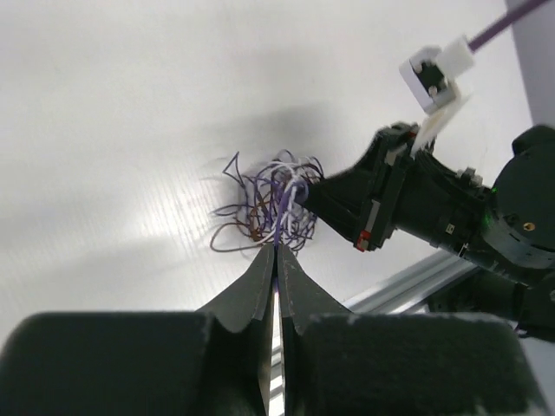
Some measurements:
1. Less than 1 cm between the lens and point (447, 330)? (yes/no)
no
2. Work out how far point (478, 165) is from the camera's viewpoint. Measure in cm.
It's 50.6 cm away.
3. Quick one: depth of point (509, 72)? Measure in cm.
About 55.8 cm from the camera.
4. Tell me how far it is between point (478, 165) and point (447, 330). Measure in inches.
My estimate is 22.5 in.
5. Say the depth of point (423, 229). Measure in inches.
9.8 in.
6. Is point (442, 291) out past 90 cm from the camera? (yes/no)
no
